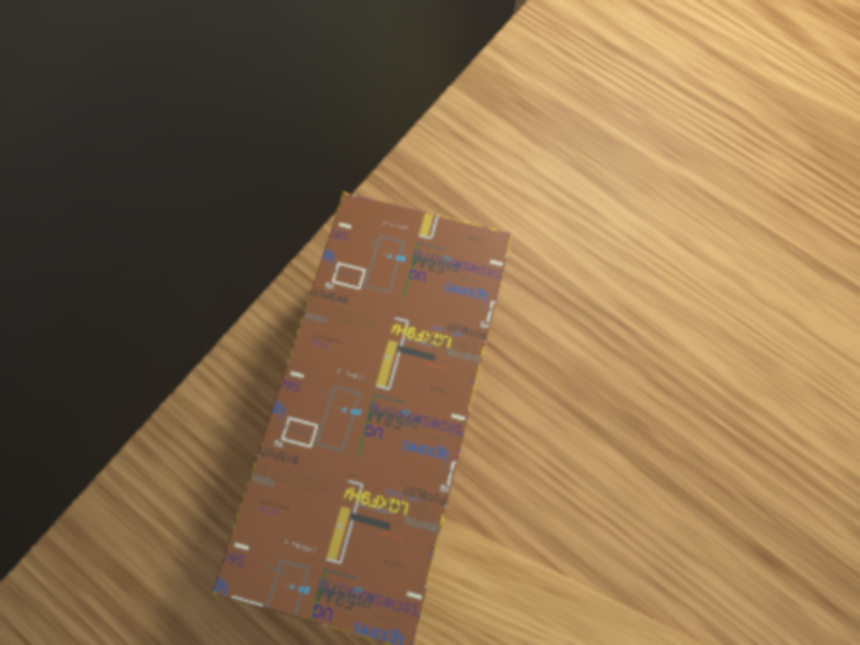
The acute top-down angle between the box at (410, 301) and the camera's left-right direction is 75 deg.
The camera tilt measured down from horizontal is 76 deg.
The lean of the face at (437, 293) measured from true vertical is 90 deg.
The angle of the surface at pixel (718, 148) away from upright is 90 deg.
